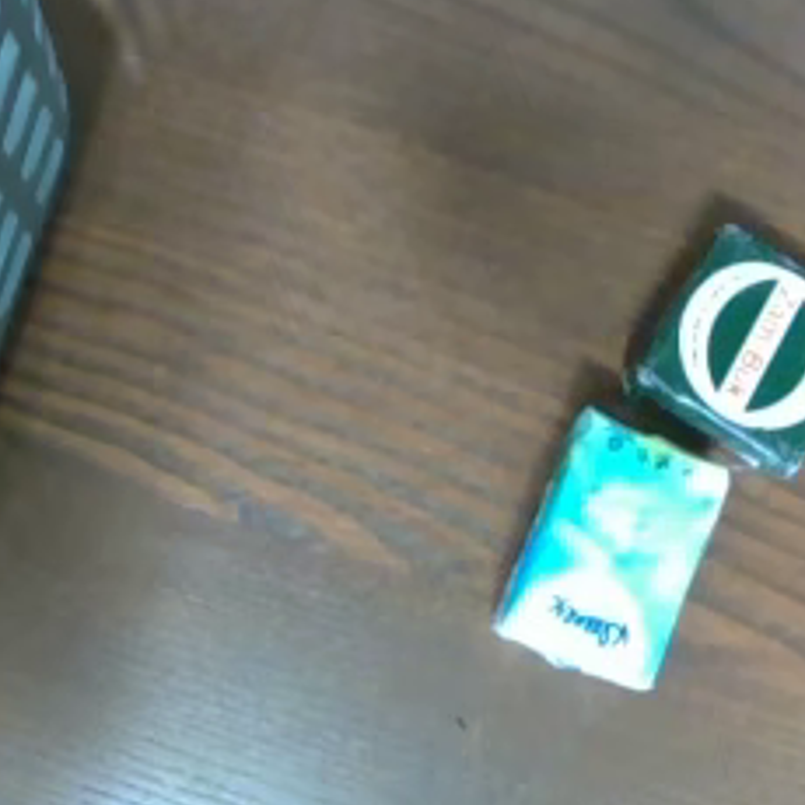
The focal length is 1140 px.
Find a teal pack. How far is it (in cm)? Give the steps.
Location: (635, 498)
Edge pixels: (567, 665), (660, 442)
Size in pixels = sqrt((660 - 567)^2 + (665 - 442)^2) = 242 px
True size ≈ 7.4 cm
Distance from the camera = focal length * true size / size in pixels = 1140 * 7.4 / 242 = 34.9 cm
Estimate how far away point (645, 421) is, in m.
0.40
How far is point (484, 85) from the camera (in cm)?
41.7
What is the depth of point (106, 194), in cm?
39.3
